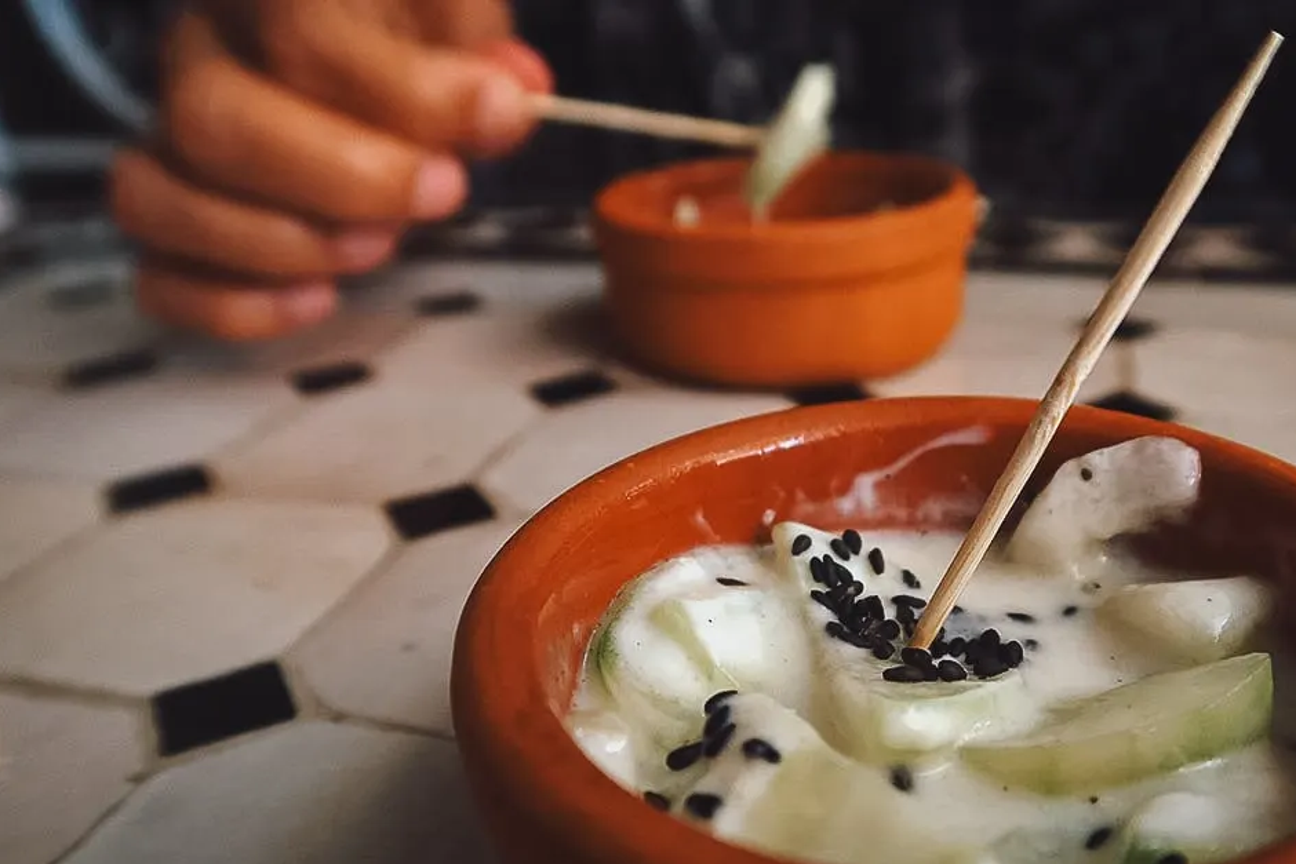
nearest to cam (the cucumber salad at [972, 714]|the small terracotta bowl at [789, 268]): cucumber salad
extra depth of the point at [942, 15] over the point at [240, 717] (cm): 27.5
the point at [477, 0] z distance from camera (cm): 39.9
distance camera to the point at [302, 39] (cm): 36.4
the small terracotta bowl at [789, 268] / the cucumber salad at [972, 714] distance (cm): 20.0
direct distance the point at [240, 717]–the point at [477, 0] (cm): 22.8
